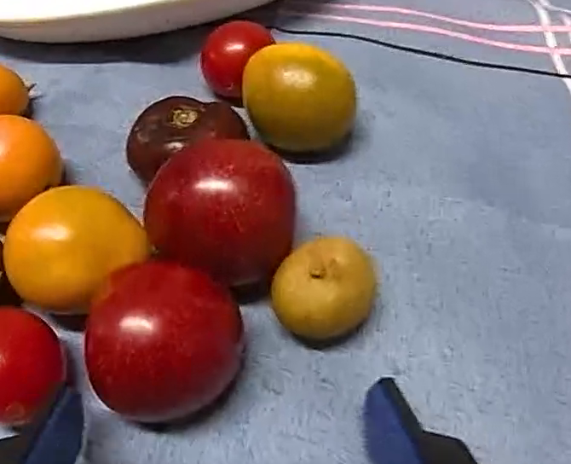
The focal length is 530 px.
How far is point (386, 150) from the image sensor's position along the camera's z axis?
0.187 m

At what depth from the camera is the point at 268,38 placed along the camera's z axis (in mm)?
197

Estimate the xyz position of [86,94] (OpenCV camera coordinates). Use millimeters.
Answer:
(-84, -60, 208)

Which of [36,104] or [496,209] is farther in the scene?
[36,104]

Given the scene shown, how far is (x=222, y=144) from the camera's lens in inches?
5.35

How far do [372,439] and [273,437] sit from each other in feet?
0.085

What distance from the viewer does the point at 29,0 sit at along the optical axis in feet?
0.864

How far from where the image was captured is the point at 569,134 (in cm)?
19.6

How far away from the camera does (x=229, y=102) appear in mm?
206

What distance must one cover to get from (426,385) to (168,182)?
86 millimetres

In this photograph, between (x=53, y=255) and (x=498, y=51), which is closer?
(x=53, y=255)

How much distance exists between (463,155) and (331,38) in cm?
8.8

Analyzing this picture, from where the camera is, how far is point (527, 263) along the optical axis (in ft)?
0.516

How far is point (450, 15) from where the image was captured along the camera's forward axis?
0.804ft

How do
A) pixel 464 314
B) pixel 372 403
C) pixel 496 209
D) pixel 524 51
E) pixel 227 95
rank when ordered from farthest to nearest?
pixel 524 51, pixel 227 95, pixel 496 209, pixel 464 314, pixel 372 403

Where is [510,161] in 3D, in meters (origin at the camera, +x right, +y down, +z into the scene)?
(0.086, -0.027, 0.186)

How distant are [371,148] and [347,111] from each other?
20 mm

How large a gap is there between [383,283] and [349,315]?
0.026m

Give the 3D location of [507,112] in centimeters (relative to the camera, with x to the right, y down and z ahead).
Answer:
(9.4, -5.0, 20.3)

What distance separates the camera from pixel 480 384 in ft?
0.432

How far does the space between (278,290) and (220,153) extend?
1.50 inches

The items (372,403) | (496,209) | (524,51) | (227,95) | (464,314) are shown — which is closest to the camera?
(372,403)

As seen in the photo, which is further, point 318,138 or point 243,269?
point 318,138
